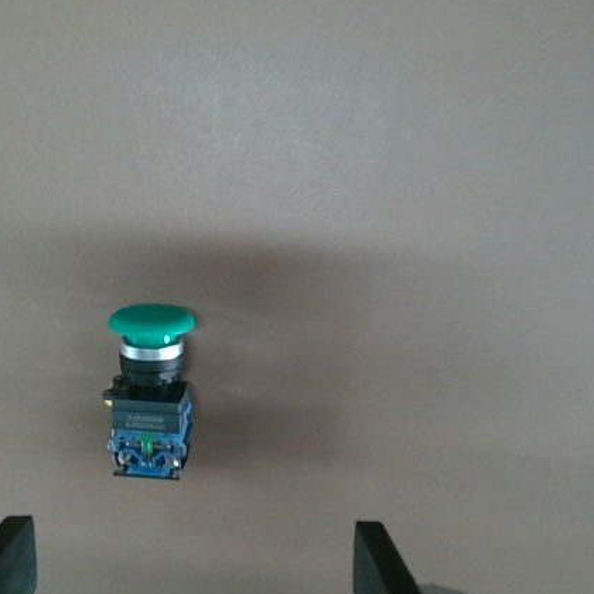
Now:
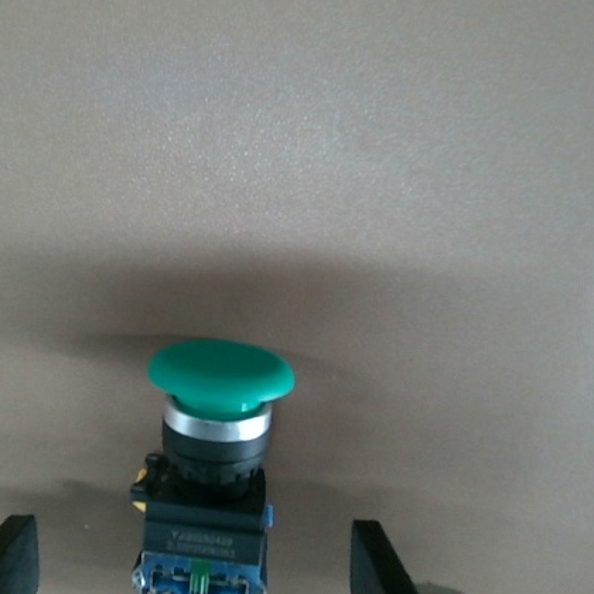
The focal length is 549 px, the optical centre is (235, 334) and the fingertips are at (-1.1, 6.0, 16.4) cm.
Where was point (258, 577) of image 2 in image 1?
[181, 441]
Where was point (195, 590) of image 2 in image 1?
[145, 451]
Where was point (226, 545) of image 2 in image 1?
[160, 422]
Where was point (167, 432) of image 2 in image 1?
[122, 359]
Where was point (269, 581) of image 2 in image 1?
[193, 447]
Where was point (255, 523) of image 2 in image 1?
[175, 408]
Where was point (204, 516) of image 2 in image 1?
[146, 406]
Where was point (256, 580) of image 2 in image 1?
[180, 443]
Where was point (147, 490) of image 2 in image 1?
[113, 393]
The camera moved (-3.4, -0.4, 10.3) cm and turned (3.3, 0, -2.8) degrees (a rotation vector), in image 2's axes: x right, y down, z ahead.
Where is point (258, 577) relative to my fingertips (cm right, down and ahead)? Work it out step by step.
Match in image 1: (181, 441)
Lens distortion: small
Corrected for the turn = (181, 441) rotated by (-3.3, 0, 2.8) degrees = (174, 471)
Disparity in y = 471 − 577 = -106 px
Pixels from centre = 471 − 334 = 137 px
Depth = (focal length × move down − pixels from centre × move ahead) ÷ disparity = (549 × (-0.4) − 137 × 10.3) ÷ (-106) = (-219.6 − 1411.1) ÷ (-106) = -1630.7 ÷ (-106) = 15.4 cm
Right of the camera = (x − centre x) × depth ÷ focal length = (258 − 235) × 15.4 ÷ 549 = 0.6 cm
Down from the camera = (y − centre y) × depth ÷ focal length = (577 − 334) × 15.4 ÷ 549 = 6.8 cm
Offset = (right, down, depth) − fingertips = (0.6, 6.8, 15.4) − (-1.1, 6.0, 16.4) = (1.7, 0.8, -1.0) cm
Between the fingers? yes
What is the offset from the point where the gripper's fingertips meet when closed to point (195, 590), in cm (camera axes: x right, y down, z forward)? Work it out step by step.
Match in image 1: (145, 451)
Lens distortion: small
Corrected for the turn = (145, 451) rotated by (-3.3, 0, 2.8) degrees = (137, 480)
Disparity in y = 480 − 590 = -110 px
Pixels from centre = 480 − 334 = 146 px
Depth = (focal length × move down − pixels from centre × move ahead) ÷ disparity = (549 × (-0.4) − 146 × 10.3) ÷ (-110) = (-219.6 − 1503.8) ÷ (-110) = -1723.4 ÷ (-110) = 15.7 cm
Right of the camera = (x − centre x) × depth ÷ focal length = (195 − 235) × 15.7 ÷ 549 = -1.1 cm
Down from the camera = (y − centre y) × depth ÷ focal length = (590 − 334) × 15.7 ÷ 549 = 7.3 cm
Offset = (right, down, depth) − fingertips = (-1.1, 7.3, 15.7) − (-1.1, 6.0, 16.4) = (0.0, 1.3, -0.7) cm
Between the fingers? maybe
